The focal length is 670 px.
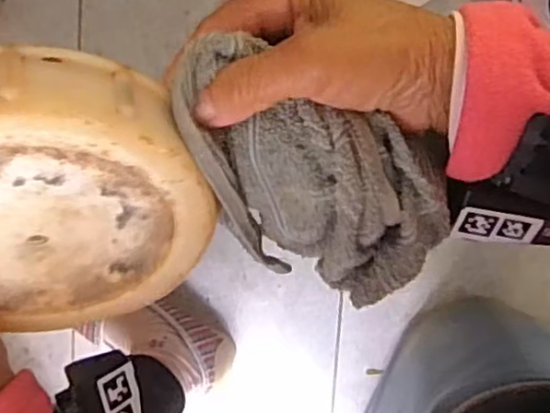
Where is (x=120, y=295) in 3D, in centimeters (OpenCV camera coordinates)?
(-7.4, 4.2, 32.4)

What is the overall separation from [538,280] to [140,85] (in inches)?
23.10

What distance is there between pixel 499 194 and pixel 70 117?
0.600ft

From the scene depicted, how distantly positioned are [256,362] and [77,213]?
534mm

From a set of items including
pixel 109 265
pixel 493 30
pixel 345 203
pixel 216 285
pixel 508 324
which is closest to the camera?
pixel 493 30

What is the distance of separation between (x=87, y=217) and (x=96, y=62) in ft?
0.210

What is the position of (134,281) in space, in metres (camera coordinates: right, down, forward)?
(-0.066, 0.035, 0.319)

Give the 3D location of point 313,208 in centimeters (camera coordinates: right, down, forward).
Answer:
(1.7, 0.1, 29.1)

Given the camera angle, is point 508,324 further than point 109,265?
Yes

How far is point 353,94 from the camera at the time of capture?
10.04 inches

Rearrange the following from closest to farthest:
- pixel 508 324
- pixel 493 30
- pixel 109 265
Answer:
pixel 493 30
pixel 109 265
pixel 508 324

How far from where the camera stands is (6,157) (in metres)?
0.244

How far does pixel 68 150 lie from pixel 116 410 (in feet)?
0.515

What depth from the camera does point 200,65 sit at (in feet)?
0.851

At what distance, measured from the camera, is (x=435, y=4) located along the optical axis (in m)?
0.688

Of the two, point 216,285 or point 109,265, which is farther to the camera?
point 216,285

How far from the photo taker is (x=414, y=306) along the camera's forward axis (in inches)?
29.10

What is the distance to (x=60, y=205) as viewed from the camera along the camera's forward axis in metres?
0.268

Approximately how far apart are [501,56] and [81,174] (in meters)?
0.163

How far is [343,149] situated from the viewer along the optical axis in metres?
0.266

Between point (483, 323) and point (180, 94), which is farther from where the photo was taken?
point (483, 323)

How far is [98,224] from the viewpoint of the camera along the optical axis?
0.283 meters

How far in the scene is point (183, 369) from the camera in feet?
2.213
